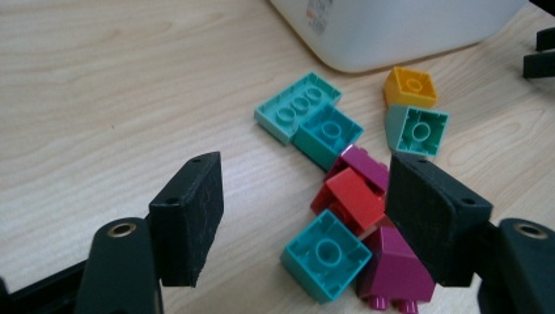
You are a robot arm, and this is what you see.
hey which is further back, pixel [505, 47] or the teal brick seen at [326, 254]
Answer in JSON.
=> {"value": "pixel [505, 47]"}
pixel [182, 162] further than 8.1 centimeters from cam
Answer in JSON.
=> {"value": true}
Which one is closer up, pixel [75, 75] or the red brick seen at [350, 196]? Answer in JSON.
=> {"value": "red brick seen at [350, 196]"}
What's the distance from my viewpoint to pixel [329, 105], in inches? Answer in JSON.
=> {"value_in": 7.6}
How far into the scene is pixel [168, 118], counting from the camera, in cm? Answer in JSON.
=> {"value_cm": 19.2}
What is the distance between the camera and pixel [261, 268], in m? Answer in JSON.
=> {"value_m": 0.150}
